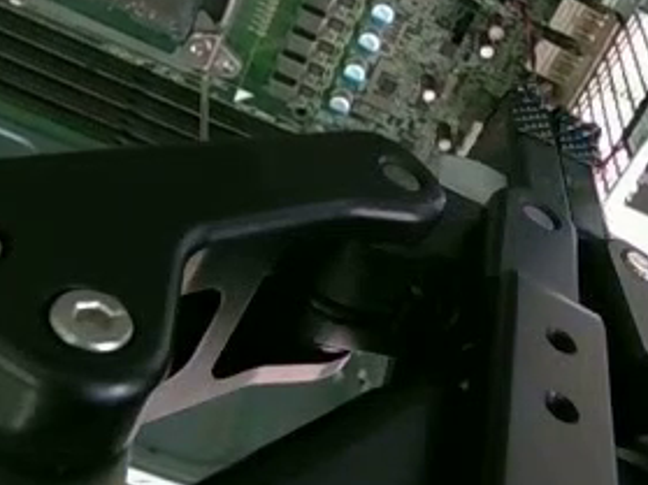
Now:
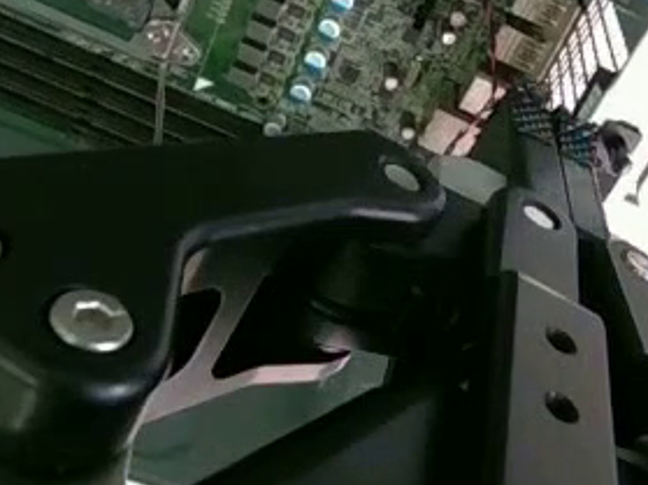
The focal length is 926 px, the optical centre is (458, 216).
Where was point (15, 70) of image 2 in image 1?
[58, 82]
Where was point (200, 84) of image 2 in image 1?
[240, 96]
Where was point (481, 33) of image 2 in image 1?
[517, 47]
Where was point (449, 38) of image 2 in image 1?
[487, 51]
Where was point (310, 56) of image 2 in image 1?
[349, 69]
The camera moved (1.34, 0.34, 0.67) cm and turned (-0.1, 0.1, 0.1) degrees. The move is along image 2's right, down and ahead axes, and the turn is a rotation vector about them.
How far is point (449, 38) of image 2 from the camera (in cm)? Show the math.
Same point in image 1: (487, 51)
Lens distortion: small
Corrected for the turn = (487, 51) rotated by (0.1, -0.1, -0.1) degrees = (485, 49)
Shift in x = 485 - 449 = 36 px
Pixels from centre = 485 - 458 = 27 px
Depth = (focal length * move right - pixels from centre * move ahead) / shift = (926 * 1.34 - 27 * 0.67) / 36 = (1240.84 - 18.09) / 36 = 1222.75 / 36 = 34.0 cm
